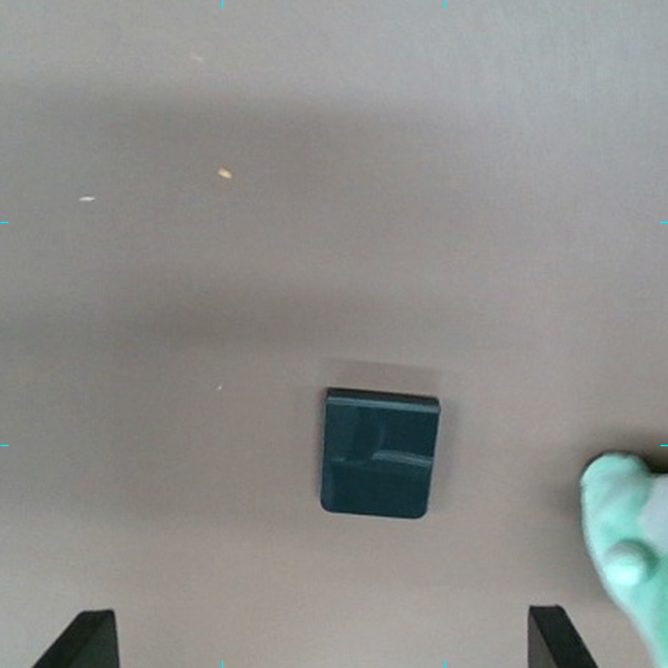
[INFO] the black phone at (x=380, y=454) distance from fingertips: 282 millimeters
